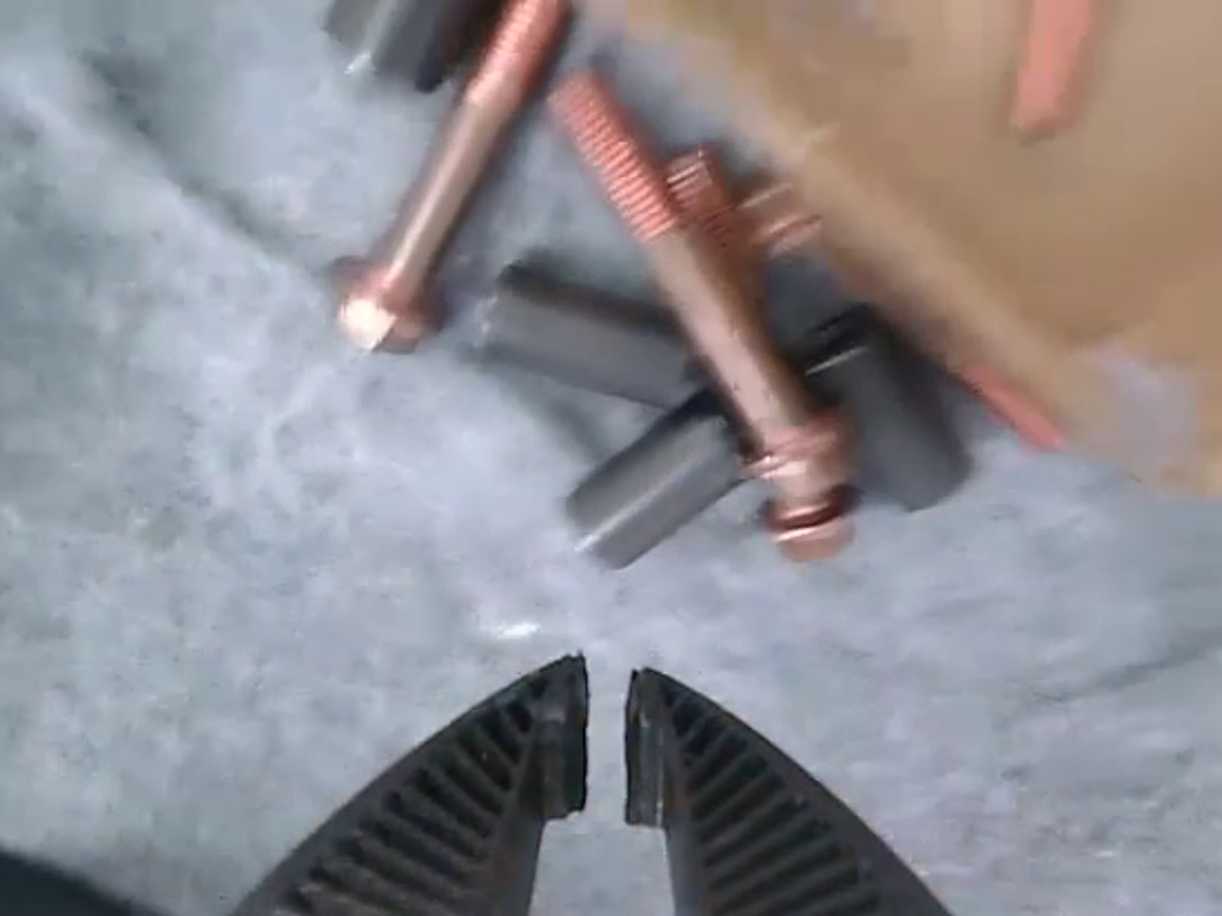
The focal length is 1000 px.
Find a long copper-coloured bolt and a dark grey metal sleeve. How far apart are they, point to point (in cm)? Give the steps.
Long copper-coloured bolt: pixel (792, 438), depth: about 16.6 cm
Dark grey metal sleeve: pixel (679, 466), depth: about 17.5 cm
Gap in the image plane: about 1.9 cm
Depth gap = 17.5 - 16.6 = 0.9 cm
Straight-line distance = sqrt(gap in the image plane^2 + depth gap^2) = sqrt(1.9^2 + 0.9^2) = 2.1 cm
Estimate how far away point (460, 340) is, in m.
0.181
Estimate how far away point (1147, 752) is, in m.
0.217
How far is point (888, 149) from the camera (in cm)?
16.1
